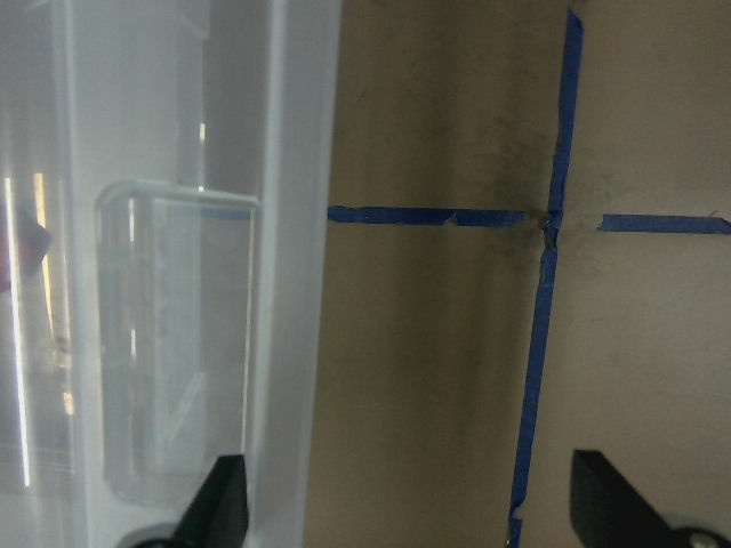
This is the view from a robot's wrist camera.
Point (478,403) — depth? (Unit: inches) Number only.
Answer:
13.4
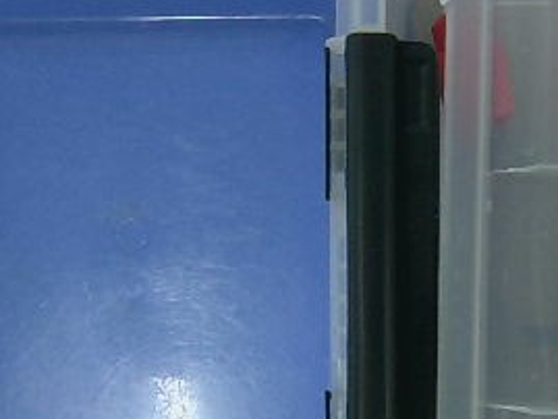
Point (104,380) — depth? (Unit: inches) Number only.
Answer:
20.0
